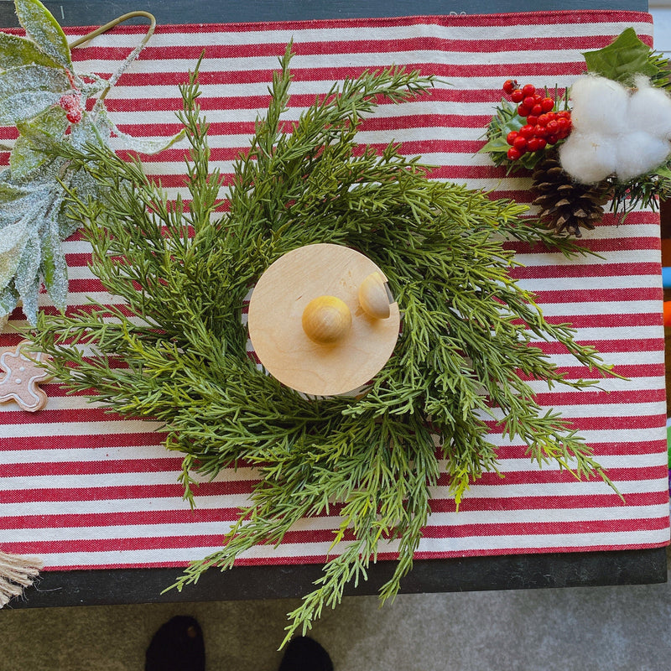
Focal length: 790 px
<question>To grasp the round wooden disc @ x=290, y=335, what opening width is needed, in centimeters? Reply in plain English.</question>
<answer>The physical width of the round wooden disc @ x=290, y=335 comes out to 8.9 cm.</answer>
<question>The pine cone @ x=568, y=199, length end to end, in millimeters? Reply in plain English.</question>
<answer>The longest visible dimension of the pine cone @ x=568, y=199 is 54 mm.</answer>
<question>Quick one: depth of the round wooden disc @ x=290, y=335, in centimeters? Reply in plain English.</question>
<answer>The estimated depth of the round wooden disc @ x=290, y=335 from the camera is 46.7 cm.</answer>
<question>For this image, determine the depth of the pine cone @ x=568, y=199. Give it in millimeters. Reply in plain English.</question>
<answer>In camera coordinates, the pine cone @ x=568, y=199 has a depth of 518 mm.</answer>
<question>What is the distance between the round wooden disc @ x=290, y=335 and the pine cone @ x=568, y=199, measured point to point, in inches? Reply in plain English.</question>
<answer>The real-world distance between the round wooden disc @ x=290, y=335 and the pine cone @ x=568, y=199 is approximately 8.2 in.</answer>
